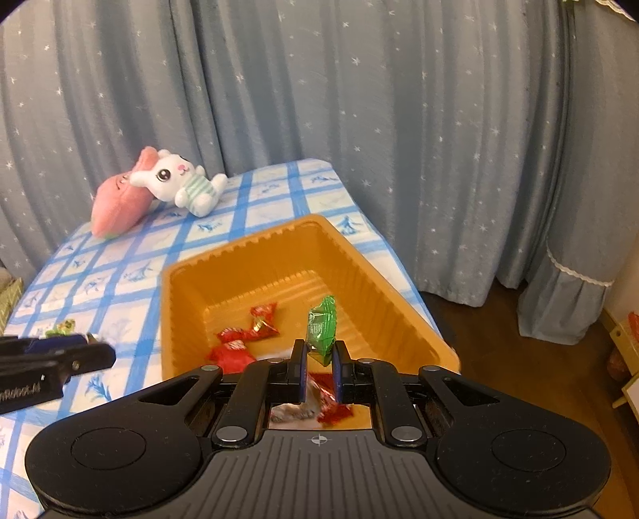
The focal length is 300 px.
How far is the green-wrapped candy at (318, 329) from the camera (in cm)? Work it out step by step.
Real size ≈ 1.4 cm
Endpoints: (306, 328), (335, 331)
Apparent size = sqrt((335 - 306)^2 + (331 - 328)^2) = 29 px
Depth = focal length * real size / apparent size = 300 * 1.4 / 29 = 14.5 cm
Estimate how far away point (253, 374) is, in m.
0.086
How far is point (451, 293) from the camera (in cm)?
124.3
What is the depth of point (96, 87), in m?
0.534
